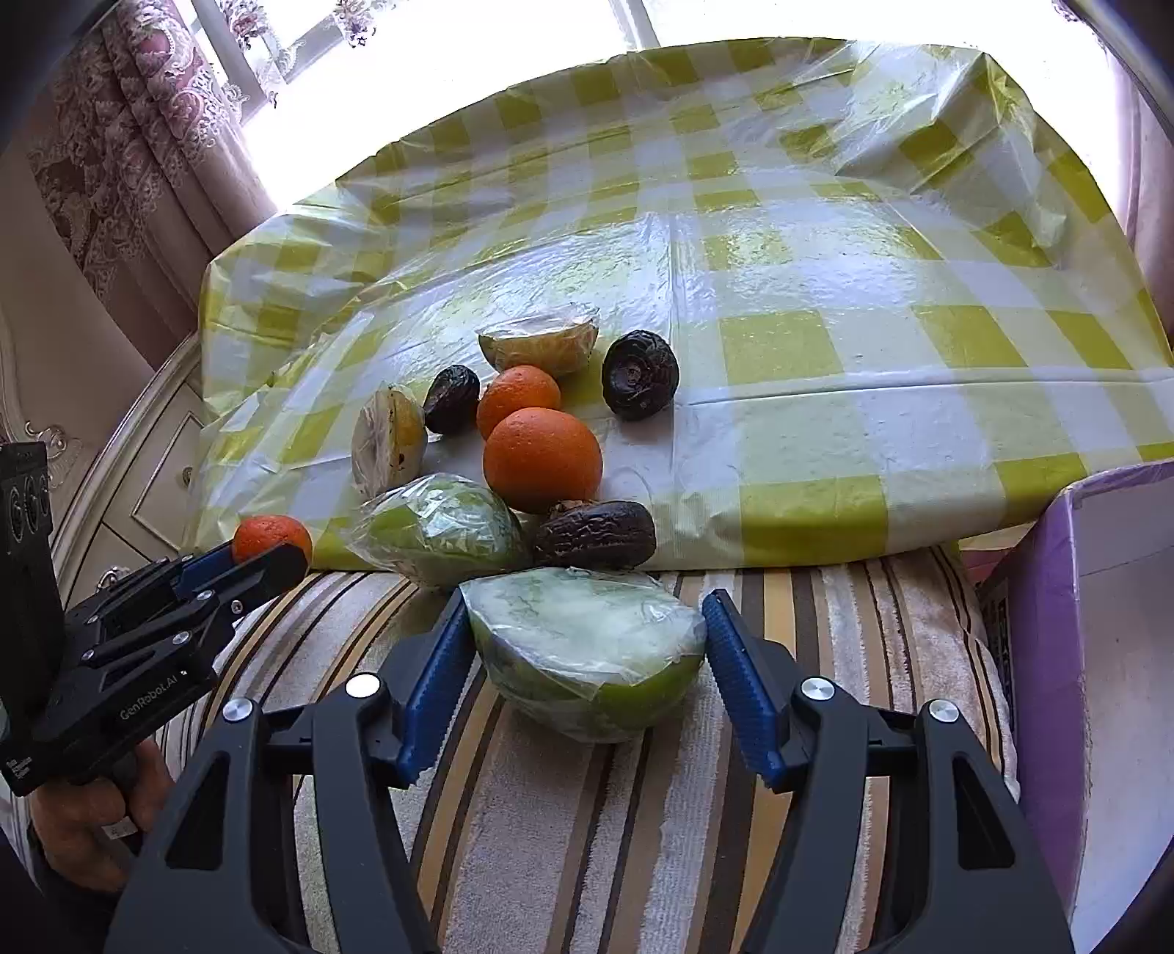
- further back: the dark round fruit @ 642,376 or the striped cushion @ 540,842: The dark round fruit
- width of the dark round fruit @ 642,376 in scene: 1.4 in
